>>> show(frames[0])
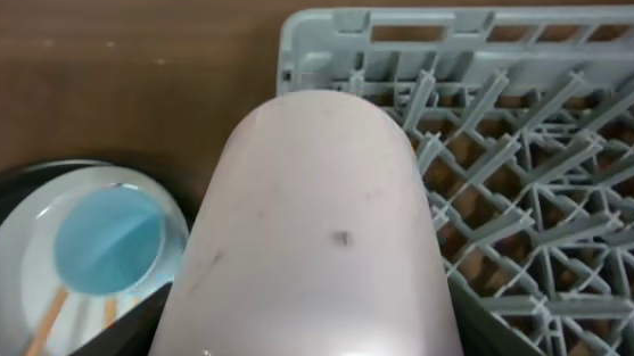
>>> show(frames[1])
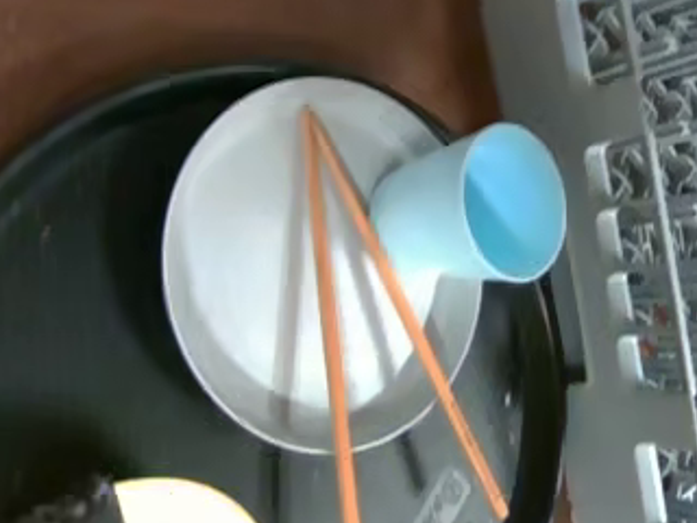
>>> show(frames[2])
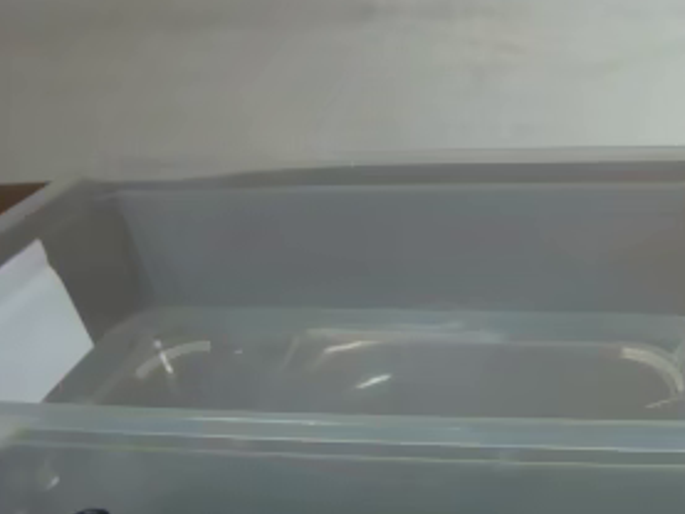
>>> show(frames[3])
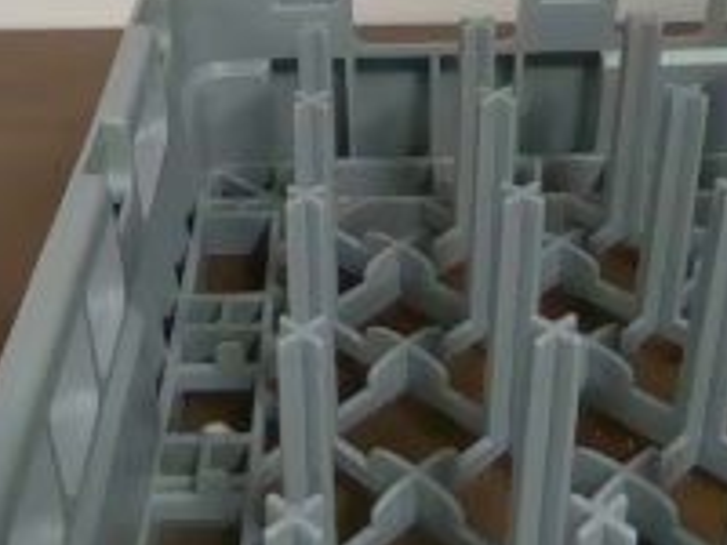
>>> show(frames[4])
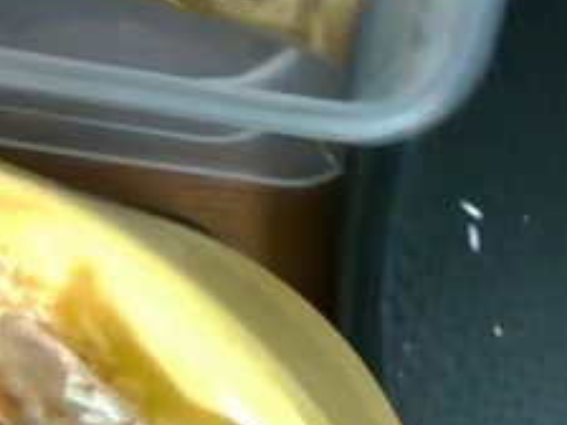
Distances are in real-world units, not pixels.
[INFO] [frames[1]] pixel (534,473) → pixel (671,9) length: 15.8 in
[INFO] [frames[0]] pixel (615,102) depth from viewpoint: 12.5 in
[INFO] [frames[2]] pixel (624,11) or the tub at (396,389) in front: The tub at (396,389)
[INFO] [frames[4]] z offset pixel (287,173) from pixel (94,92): 3.8 in
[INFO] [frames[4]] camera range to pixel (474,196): 8.8 in
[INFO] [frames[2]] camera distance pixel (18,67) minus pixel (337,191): 11.4 in
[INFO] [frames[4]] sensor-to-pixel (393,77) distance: 5.0 in
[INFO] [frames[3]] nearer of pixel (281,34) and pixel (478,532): Pixel (478,532)
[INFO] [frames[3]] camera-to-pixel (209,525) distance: 12.7 in
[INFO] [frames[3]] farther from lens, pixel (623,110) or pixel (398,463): Pixel (623,110)
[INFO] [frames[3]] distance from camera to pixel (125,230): 12.0 in
